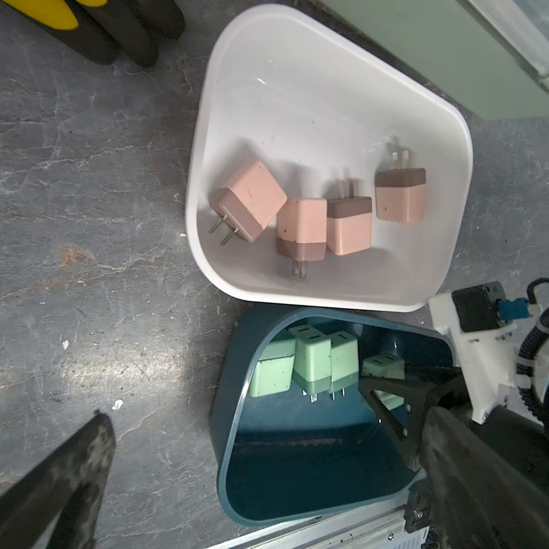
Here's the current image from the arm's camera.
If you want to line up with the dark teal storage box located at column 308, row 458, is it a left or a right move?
right
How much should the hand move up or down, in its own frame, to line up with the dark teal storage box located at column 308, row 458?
down 20.9 centimeters
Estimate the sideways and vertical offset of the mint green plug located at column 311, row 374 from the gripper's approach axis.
right 4.2 centimeters; down 11.3 centimeters
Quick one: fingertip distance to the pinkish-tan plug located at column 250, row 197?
16.4 centimeters
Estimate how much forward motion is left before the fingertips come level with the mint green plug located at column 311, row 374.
14.0 centimeters
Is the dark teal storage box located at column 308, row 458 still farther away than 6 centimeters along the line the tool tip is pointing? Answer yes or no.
yes
